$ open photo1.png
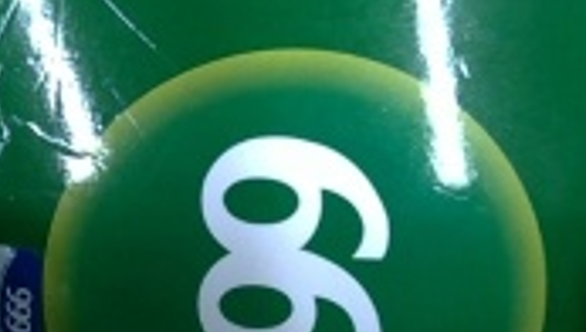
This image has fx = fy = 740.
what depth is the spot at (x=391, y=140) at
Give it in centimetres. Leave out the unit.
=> 7.9
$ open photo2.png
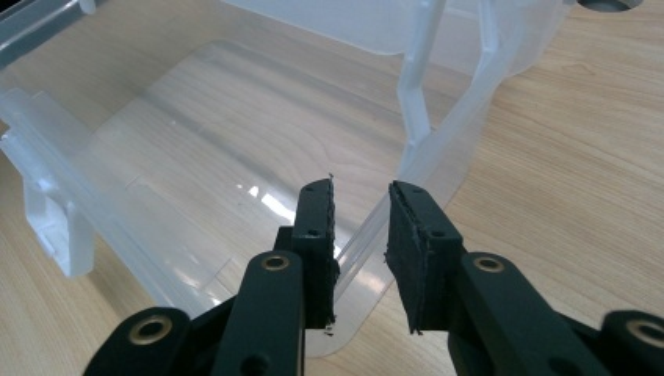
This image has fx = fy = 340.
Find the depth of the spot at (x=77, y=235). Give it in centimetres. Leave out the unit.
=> 16.3
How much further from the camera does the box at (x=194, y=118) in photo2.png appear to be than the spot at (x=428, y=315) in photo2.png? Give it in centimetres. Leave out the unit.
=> 22.5
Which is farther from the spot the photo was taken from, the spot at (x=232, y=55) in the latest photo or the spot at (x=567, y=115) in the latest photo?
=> spot at (x=232, y=55) in the latest photo
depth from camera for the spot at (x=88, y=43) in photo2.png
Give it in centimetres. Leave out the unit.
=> 41.6
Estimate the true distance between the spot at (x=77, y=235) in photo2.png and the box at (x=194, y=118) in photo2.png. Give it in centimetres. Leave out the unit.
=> 16.3
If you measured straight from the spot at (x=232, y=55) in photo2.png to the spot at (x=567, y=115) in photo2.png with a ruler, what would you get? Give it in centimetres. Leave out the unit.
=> 29.7
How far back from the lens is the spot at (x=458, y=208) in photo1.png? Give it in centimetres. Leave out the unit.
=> 8.0
